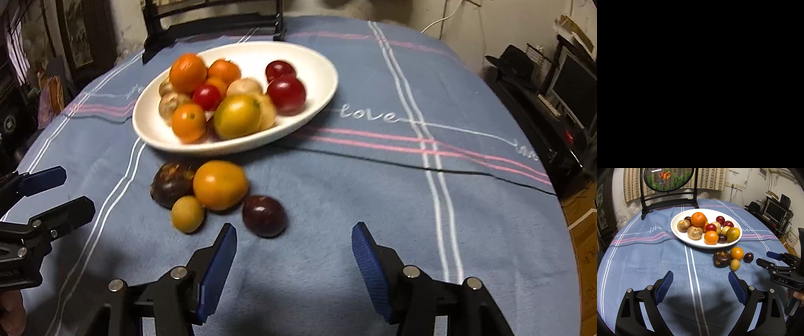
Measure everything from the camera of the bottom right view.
The distance from the camera to the dark brown fruit near 721,259 is 175 mm.
Measured from the camera, the small yellow fruit near 735,264 is 169 mm away.
The actual distance between the dark plum near 748,257 and the dark brown fruit near 721,259 is close to 83 mm.
